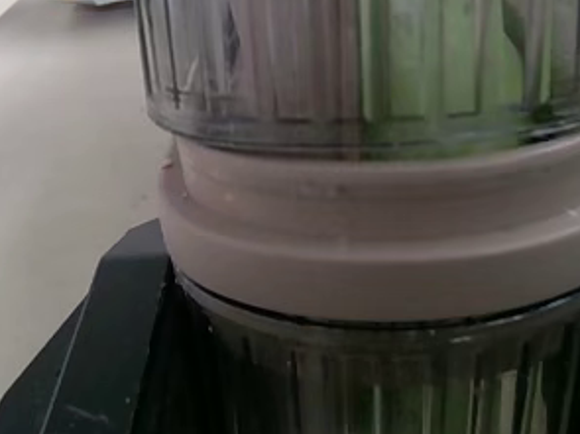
Q1. I'd like the distance from the camera to pixel (360, 218).
A1. 0.058 metres

Q2. I'd like the distance from the camera to pixel (293, 391).
A2. 0.065 metres

Q3. I'd like the distance from the camera to pixel (433, 268).
A3. 0.057 metres

Q4. I'd like the distance from the camera to pixel (132, 315).
A4. 0.067 metres

Q5. I'd like the distance from the camera to pixel (579, 397).
A5. 0.071 metres

Q6. I'd like the distance from the camera to pixel (211, 309).
A6. 0.066 metres

Q7. What is the depth value of pixel (236, 346)?
A7. 0.066 metres

Q8. Tell me how far it is between pixel (360, 218) and pixel (579, 397).
A8. 0.030 metres

